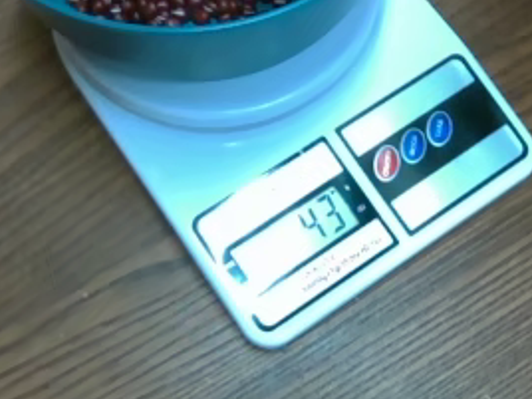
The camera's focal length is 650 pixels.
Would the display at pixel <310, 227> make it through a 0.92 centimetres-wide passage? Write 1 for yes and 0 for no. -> 0
